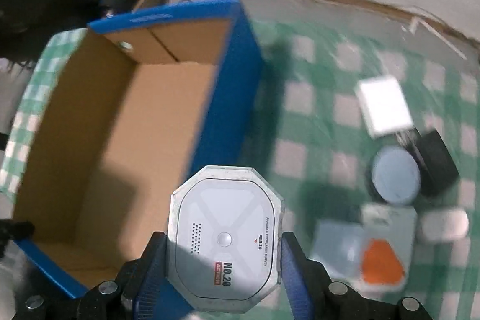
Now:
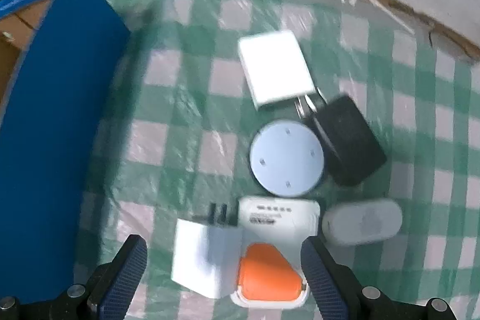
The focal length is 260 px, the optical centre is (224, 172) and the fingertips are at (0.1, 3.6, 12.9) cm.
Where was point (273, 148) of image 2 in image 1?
[388, 168]
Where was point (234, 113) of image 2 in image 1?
[354, 139]
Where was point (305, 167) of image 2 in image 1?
[408, 183]
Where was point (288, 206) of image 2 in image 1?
[397, 212]
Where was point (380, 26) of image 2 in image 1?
[451, 69]
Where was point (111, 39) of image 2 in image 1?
[254, 66]
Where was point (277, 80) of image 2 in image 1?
[389, 117]
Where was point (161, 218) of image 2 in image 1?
[302, 219]
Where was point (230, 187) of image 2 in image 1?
[354, 196]
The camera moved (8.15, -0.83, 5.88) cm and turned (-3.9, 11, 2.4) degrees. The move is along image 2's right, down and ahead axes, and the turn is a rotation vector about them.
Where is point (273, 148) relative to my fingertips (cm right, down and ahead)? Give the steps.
In image 1: (388, 168)
Lens distortion: too large to triangulate
Depth ≈ 18.8 cm
Right of the camera = (x − centre x) × depth / focal length = (273 − 224) × 18.8 / 260 = 3.5 cm
Down from the camera = (y − centre y) × depth / focal length = (148 − 172) × 18.8 / 260 = -1.7 cm
From the fingertips = (right, down, depth) − fingertips = (3.5, -1.7, 18.8) − (0.1, 3.6, 12.9) = (3.4, -5.3, 5.9) cm
Is that point where the fingertips would close? no
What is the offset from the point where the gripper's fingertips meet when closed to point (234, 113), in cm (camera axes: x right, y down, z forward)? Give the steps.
In image 1: (354, 139)
Lens distortion: too large to triangulate
Depth ≈ 21.9 cm
Right of the camera = (x − centre x) × depth / focal length = (234 − 224) × 21.9 / 260 = 0.8 cm
Down from the camera = (y − centre y) × depth / focal length = (113 − 172) × 21.9 / 260 = -5.0 cm
From the fingertips = (right, down, depth) − fingertips = (0.8, -5.0, 21.9) − (0.1, 3.6, 12.9) = (0.7, -8.6, 9.0) cm
Is that point where the fingertips would close? no
